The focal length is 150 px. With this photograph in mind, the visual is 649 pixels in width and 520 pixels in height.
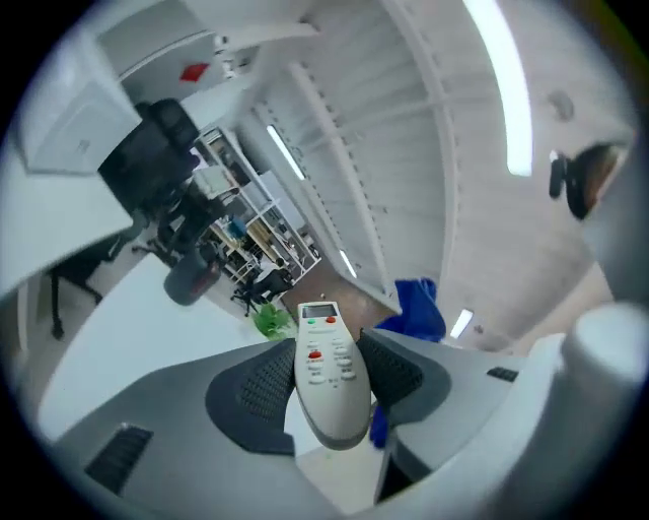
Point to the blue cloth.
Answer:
[419,309]

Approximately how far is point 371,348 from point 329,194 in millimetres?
3620

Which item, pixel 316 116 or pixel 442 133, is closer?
pixel 442 133

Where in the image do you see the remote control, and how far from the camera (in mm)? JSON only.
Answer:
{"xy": [329, 371], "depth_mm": 76}

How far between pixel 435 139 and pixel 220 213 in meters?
2.22

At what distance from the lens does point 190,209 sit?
1.11m

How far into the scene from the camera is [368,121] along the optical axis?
147.3cm

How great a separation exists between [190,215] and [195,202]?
0.13 meters

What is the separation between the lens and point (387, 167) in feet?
5.99

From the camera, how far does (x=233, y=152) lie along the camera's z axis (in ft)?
8.13

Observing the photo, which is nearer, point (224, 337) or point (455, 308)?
point (224, 337)

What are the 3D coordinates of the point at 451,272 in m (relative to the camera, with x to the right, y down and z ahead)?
(2.024, 0.244, 2.077)

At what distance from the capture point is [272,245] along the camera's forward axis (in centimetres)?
342.5

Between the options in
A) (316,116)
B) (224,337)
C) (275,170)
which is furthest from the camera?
(275,170)

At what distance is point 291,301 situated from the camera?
5.80 meters

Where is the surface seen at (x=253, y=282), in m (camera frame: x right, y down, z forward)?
(-1.317, 0.450, 2.563)

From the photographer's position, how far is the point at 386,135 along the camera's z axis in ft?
4.85

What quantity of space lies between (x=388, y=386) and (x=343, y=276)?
5874mm

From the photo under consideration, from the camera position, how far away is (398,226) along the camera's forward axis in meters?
2.53
